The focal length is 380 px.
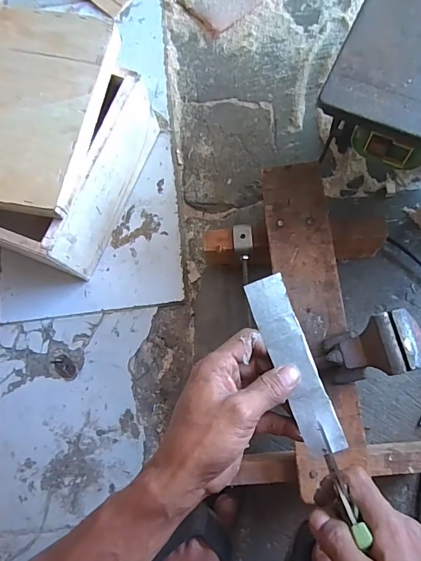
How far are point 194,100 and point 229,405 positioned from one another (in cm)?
58.7

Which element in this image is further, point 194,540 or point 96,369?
point 96,369

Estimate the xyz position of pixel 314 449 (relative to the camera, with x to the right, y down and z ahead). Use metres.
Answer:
(0.083, 0.135, 0.290)

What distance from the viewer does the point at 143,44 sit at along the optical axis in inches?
28.37

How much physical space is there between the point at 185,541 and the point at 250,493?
0.10 metres

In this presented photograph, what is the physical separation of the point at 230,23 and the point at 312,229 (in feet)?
1.54

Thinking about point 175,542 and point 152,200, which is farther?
point 152,200

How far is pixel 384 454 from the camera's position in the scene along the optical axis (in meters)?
0.42

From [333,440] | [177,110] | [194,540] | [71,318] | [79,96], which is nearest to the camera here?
[333,440]

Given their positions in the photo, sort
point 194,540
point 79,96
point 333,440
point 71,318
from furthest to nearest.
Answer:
1. point 71,318
2. point 79,96
3. point 194,540
4. point 333,440

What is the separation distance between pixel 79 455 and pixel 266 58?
707 millimetres

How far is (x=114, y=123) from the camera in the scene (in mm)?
546

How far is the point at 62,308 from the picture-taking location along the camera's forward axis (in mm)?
609

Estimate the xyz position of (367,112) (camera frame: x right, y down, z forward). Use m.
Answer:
(0.149, -0.156, 0.360)

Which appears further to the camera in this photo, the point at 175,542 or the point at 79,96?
the point at 79,96

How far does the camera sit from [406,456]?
416 mm

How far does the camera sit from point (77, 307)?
0.61 metres

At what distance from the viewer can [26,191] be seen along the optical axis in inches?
19.23

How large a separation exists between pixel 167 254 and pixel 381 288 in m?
0.33

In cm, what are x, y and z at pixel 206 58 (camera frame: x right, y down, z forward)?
(-0.4, -38.9, 71.2)

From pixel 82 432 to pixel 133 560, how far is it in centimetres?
30.8

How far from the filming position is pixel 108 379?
567 millimetres

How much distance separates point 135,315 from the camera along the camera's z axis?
58.9 centimetres
